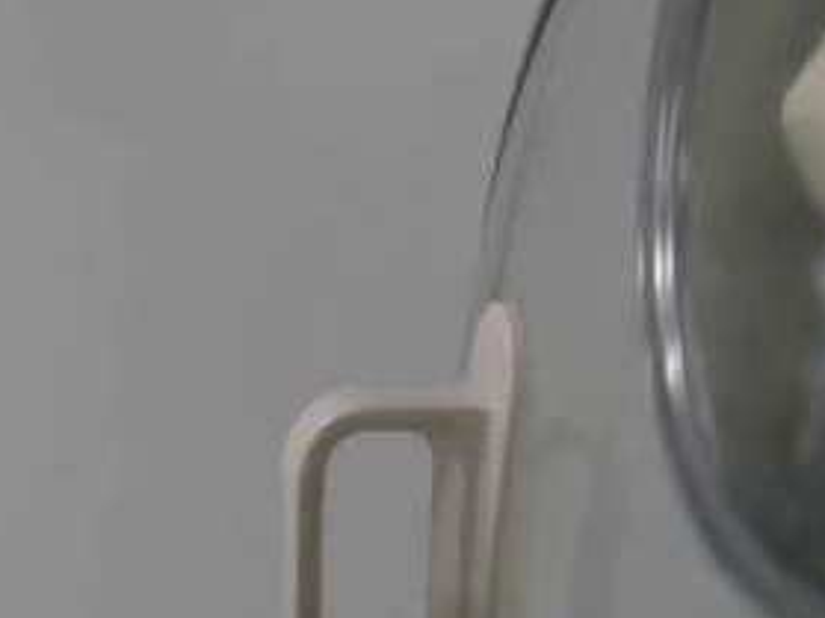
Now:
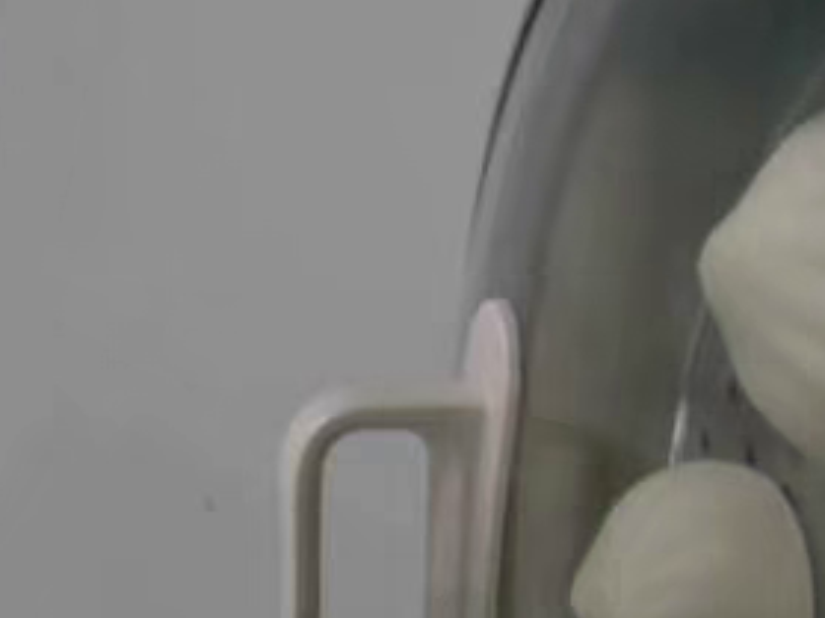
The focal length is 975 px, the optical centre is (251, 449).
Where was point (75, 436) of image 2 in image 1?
[217, 116]
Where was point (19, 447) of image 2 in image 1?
[160, 127]
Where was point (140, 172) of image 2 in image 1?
out of view
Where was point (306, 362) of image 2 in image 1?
[451, 39]
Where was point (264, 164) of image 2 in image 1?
out of view
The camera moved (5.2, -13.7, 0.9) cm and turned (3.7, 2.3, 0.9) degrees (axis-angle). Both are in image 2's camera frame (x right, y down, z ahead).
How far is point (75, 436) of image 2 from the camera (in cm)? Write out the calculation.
Match in image 1: (217, 116)
Lens distortion: small
With the camera's turn undone = (217, 116) rotated by (-3.7, -2.3, -0.9) degrees = (174, 185)
Shift in y = 185 - 436 = -251 px
Pixels from centre = 185 - 449 = -264 px
Depth = (focal length * move down - pixels from centre * move ahead) / shift = (975 * (-13.7) - (-264) * 0.9) / (-251) = (-13357.5 - (-237.6)) / (-251) = -13119.9 / (-251) = 52.3 cm
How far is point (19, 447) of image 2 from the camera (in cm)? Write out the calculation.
Match in image 1: (160, 127)
Lens distortion: small
With the camera's turn undone = (160, 127) rotated by (-3.7, -2.3, -0.9) degrees = (118, 196)
Shift in y = 196 - 447 = -251 px
Pixels from centre = 196 - 449 = -253 px
Depth = (focal length * move down - pixels from centre * move ahead) / shift = (975 * (-13.7) - (-253) * 0.9) / (-251) = (-13357.5 - (-227.7)) / (-251) = -13129.8 / (-251) = 52.3 cm
